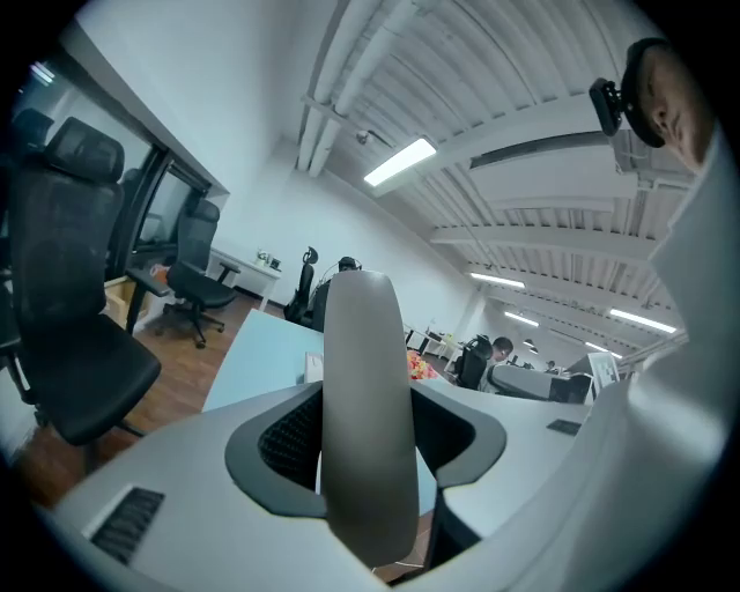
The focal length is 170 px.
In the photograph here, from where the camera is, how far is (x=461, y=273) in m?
4.41

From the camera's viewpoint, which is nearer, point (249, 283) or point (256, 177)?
point (256, 177)

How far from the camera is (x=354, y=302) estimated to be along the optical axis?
10.8 cm

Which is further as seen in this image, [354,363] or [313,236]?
[313,236]

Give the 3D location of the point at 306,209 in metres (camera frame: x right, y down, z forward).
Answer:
(-0.995, -1.354, 2.510)

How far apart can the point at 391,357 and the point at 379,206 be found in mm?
3407

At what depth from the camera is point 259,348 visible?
47.1 cm

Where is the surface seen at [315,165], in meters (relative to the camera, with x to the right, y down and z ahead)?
(-0.785, -1.853, 2.102)

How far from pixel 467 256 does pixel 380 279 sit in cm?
487.9

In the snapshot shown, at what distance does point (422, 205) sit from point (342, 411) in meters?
3.63

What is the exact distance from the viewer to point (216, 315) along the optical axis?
1567mm

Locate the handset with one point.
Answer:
(364, 347)

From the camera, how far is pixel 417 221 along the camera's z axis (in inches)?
137.63

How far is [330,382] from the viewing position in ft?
0.32

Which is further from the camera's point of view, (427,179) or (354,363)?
(427,179)

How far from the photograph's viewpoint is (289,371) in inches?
17.80

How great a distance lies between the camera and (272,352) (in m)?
0.49

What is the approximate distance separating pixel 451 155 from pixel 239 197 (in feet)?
8.24
